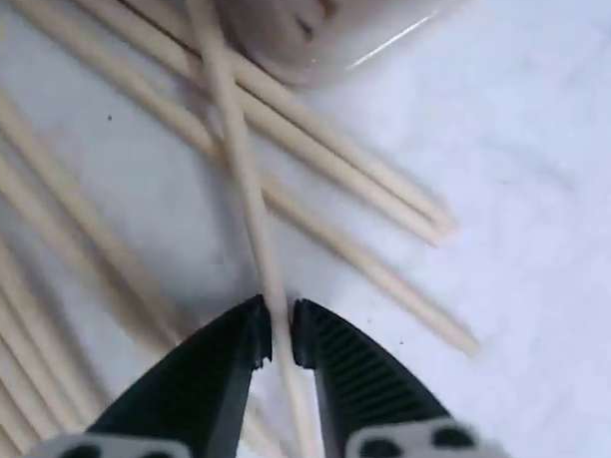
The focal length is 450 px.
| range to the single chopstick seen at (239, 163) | 12 cm |
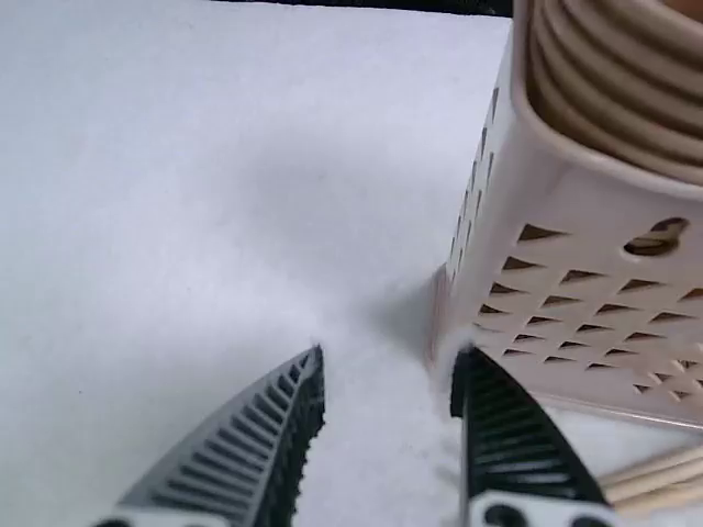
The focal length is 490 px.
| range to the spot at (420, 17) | 38 cm |
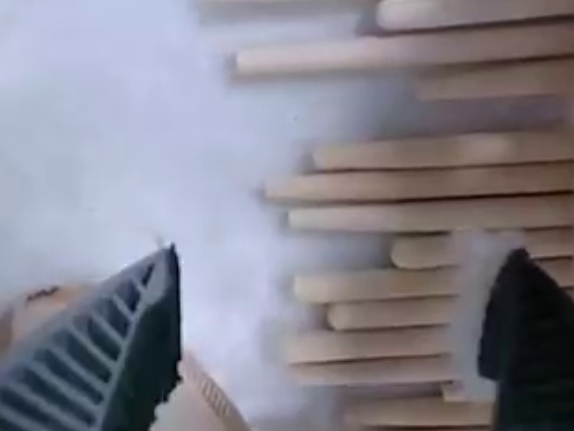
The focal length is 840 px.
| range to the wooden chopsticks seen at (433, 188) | 15 cm |
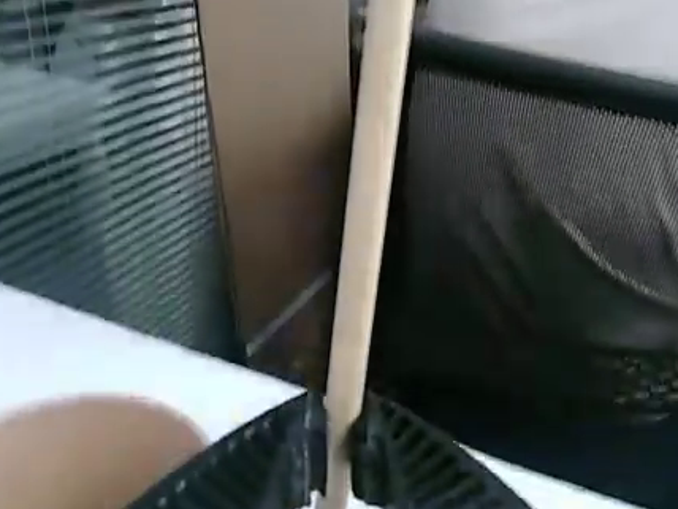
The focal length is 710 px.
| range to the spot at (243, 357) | 120 cm |
